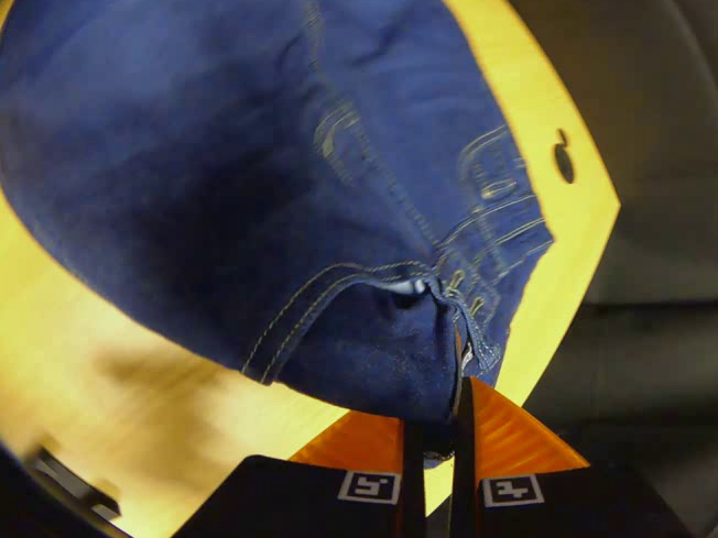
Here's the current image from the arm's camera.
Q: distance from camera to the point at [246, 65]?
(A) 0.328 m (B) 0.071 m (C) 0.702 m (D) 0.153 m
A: (D) 0.153 m
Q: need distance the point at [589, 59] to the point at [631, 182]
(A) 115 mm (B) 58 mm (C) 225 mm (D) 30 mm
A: (C) 225 mm
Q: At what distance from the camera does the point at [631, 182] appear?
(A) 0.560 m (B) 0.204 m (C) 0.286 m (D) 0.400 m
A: (D) 0.400 m
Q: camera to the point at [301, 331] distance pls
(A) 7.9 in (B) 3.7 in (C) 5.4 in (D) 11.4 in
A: (C) 5.4 in
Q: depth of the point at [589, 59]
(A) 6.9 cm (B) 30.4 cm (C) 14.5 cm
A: (B) 30.4 cm
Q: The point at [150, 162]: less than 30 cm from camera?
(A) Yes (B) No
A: (A) Yes
